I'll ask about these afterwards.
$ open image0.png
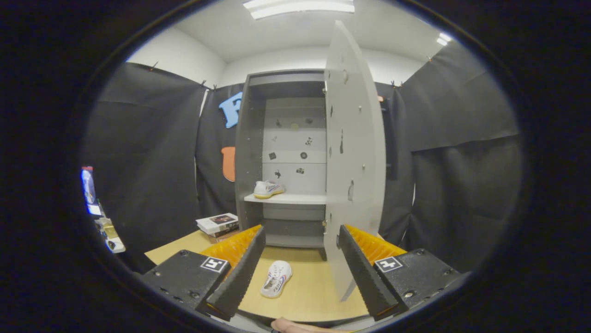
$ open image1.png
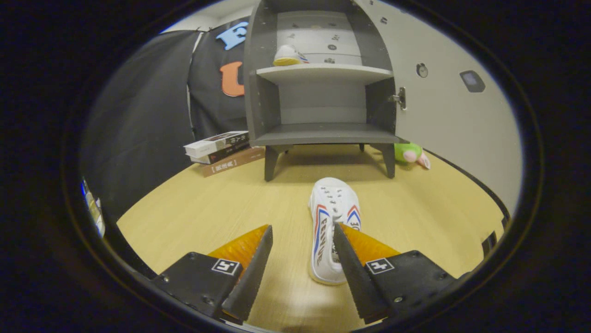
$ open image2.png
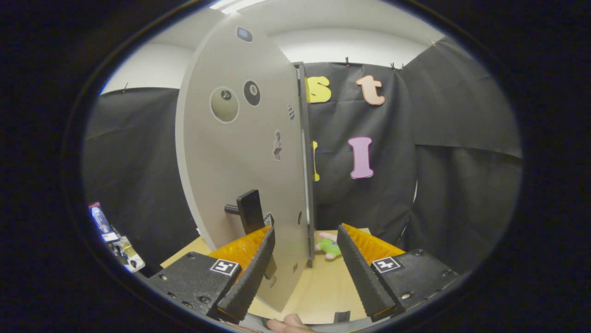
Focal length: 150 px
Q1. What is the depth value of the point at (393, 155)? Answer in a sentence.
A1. The camera is 91.5 cm from the point at (393, 155).

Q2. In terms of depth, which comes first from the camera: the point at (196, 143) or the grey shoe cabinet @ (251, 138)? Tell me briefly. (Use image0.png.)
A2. Closer: the grey shoe cabinet @ (251, 138)

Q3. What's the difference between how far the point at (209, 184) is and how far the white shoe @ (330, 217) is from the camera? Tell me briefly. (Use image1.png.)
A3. About 18.9 cm further away.

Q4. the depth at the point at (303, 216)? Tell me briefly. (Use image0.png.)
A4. 76.6 cm, roughly.

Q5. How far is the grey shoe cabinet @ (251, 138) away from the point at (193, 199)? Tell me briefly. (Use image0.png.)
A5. About 88.7 cm.

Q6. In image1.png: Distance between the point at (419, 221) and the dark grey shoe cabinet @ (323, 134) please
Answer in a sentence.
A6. I'd say 26.2 cm.

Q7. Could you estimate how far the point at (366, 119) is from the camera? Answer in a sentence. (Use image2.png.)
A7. It's roughly 89.2 cm from the lens.

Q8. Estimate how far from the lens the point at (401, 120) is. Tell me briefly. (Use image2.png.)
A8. Depth: 84.1 cm.

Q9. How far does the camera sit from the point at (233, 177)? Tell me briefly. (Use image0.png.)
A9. 105.3 cm, roughly.

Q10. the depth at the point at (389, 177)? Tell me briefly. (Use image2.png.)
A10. 95.5 cm or so.

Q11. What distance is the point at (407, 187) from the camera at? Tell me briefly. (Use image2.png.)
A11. Maybe 93.3 cm.

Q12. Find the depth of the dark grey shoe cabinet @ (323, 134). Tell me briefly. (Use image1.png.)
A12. Maybe 29.9 cm.

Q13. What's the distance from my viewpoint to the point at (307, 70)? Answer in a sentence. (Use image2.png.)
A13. The depth is 85.5 cm.

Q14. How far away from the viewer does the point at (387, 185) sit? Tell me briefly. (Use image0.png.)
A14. 104.3 cm.

